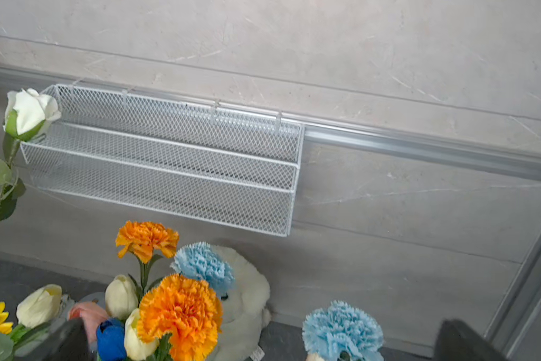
How far does the hand have to reach forward to get level with the white bloom @ column 37, row 310 in centimetres? Tell me briefly. -> 19.6 centimetres from the fingertips.
From the wrist camera view, is the white bloom @ column 37, row 310 on the gripper's left side? (Y/N) -> Y
